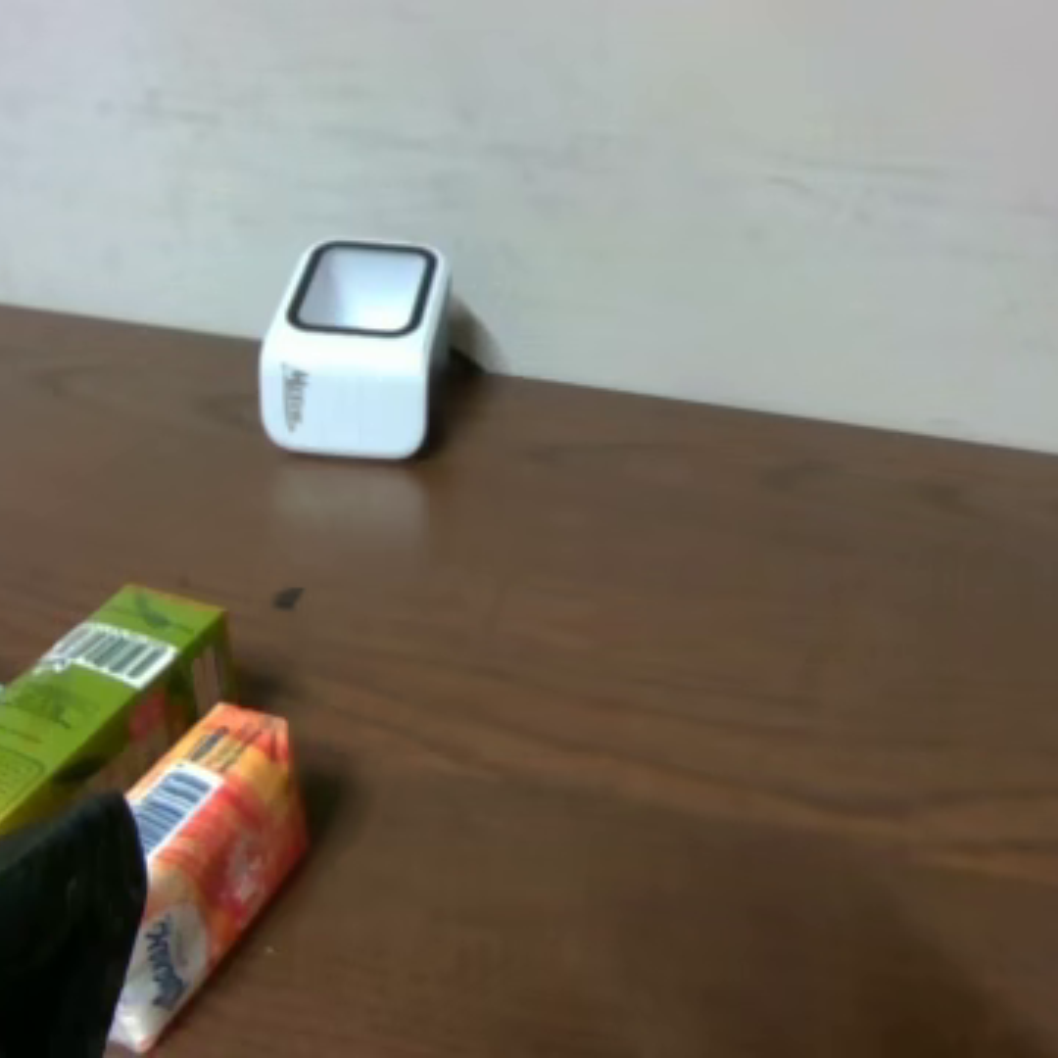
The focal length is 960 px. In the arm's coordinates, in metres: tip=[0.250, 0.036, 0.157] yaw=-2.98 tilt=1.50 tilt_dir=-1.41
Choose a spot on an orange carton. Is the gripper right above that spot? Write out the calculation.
Orange carton: pixel (216, 803)
Spot straight below the gripper: below the picture
Error right in the picture ≈ -0.095 m
Error up in the picture ≈ 0.109 m
Picture right, in the arm's axes = (cos(yaw), sin(yaw)) = (cos(-2.98), sin(-2.98)) = (-0.987, -0.161)
Picture up, in the arm's axes = (-sin(yaw), cos(yaw)) = (0.161, -0.987)
Move = error right × picture right + error up × picture up = -0.095 × (-0.987, -0.161) + 0.109 × (0.161, -0.987) = (0.111, -0.092) m
Goal = tip + move = (0.250, 0.036) + (0.111, -0.092) = (0.361, -0.056) m
Length of the move = √(0.111² + (-0.092)²) = 0.144 m
Lined up (within 0.02 m)? 0.144 ≥ 0.02, so no
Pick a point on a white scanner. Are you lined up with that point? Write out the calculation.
White scanner: pixel (354, 357)
Spot straight below the gripper: below the picture
Error right in the picture ≈ -0.128 m
Error up in the picture ≈ 0.399 m
Picture right, in the arm's axes = (cos(yaw), sin(yaw)) = (cos(-2.98), sin(-2.98)) = (-0.987, -0.161)
Picture up, in the arm's axes = (-sin(yaw), cos(yaw)) = (0.161, -0.987)
Move = error right × picture right + error up × picture up = -0.128 × (-0.987, -0.161) + 0.399 × (0.161, -0.987) = (0.191, -0.373) m
Goal = tip + move = (0.250, 0.036) + (0.191, -0.373) = (0.441, -0.337) m
Length of the move = √(0.191² + (-0.373)²) = 0.419 m
Lined up (within 0.02 m)? 0.419 ≥ 0.02, so no
